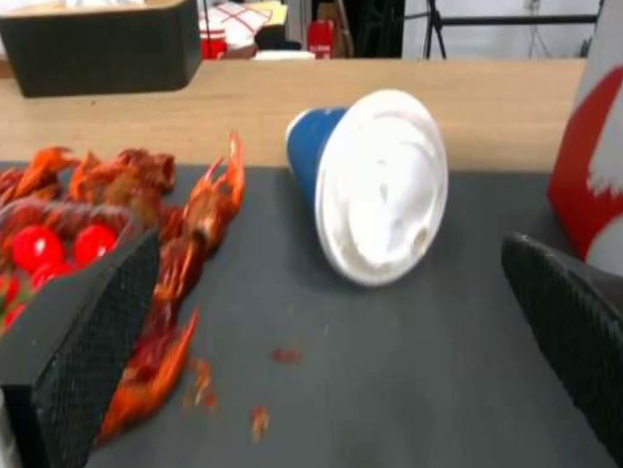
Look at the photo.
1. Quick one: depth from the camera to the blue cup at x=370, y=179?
0.235 metres
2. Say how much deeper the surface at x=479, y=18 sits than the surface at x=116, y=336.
2.431 metres
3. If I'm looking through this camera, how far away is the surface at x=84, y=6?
0.499 metres
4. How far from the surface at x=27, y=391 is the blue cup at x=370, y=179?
0.192 metres
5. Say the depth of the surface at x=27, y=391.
0.066 metres
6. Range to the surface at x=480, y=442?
0.200 metres
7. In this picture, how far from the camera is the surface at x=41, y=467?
0.069 metres
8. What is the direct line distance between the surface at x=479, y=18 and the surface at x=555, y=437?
2.709 metres
